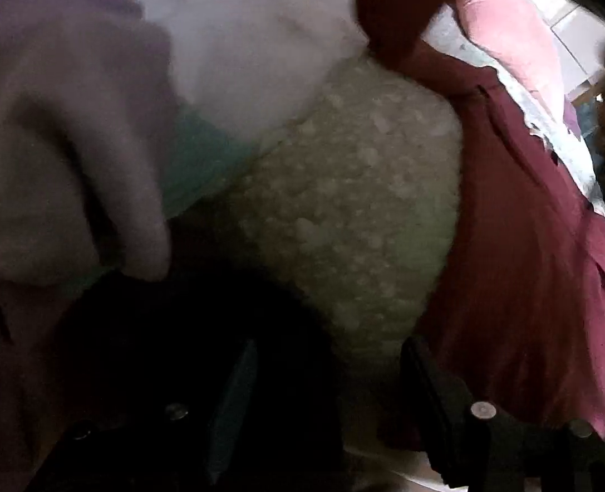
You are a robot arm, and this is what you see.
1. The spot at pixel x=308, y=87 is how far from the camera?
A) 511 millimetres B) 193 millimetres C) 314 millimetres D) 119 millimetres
B
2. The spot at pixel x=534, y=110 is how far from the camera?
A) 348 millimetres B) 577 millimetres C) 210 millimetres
B
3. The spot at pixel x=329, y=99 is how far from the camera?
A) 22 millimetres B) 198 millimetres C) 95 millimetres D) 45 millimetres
B
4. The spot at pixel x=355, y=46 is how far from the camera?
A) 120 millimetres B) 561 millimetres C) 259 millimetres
C
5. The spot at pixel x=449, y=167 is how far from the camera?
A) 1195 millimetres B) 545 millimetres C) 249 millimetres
C
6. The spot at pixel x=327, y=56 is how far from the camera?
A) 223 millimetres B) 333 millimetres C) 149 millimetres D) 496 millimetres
A
